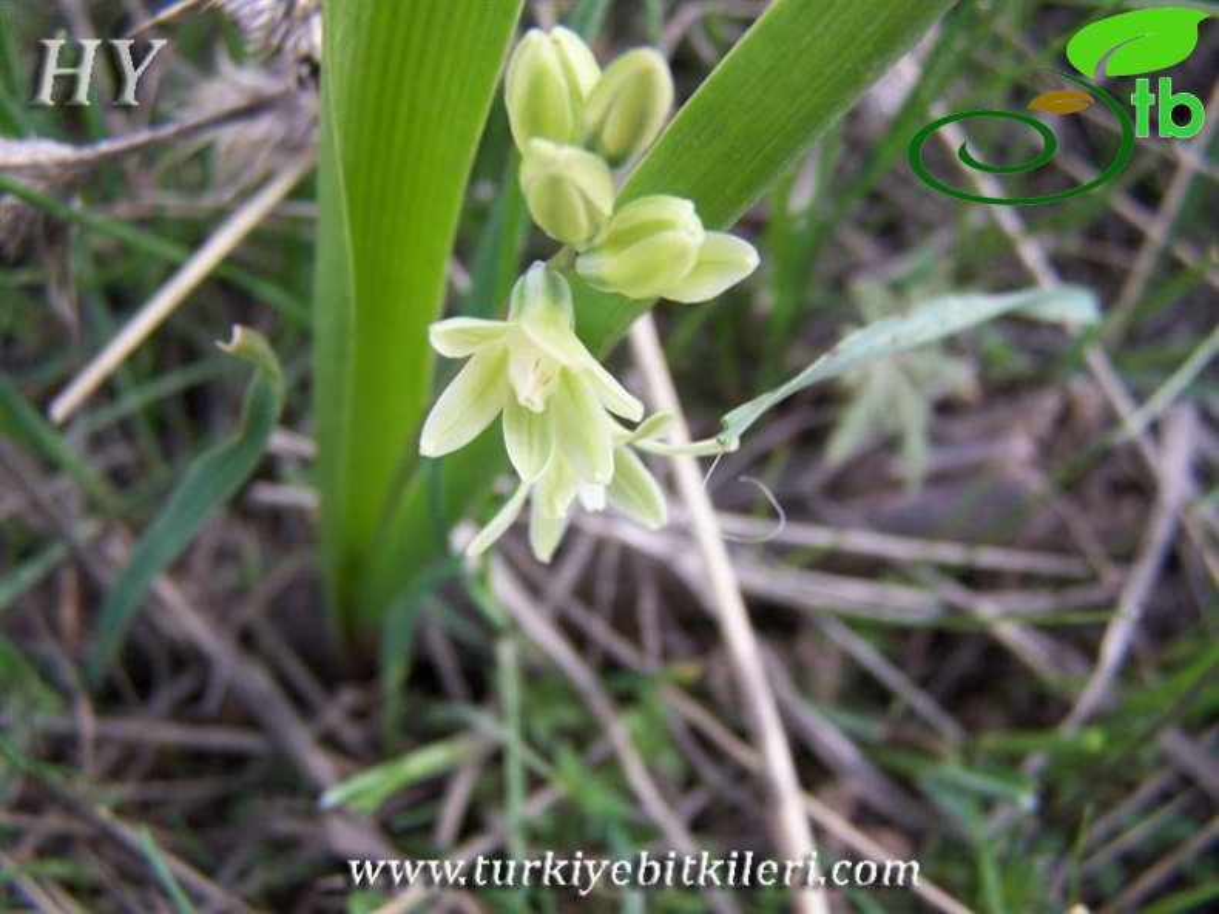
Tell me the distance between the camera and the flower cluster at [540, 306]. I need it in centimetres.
16.4 cm
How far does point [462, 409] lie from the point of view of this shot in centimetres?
17.3 cm
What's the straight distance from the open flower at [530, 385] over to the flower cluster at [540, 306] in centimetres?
0.8 cm
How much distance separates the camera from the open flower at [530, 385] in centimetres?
16.6 cm
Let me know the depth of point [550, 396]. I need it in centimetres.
17.1 cm
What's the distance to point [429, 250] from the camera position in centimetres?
18.6 cm
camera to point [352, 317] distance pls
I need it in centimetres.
19.1 cm
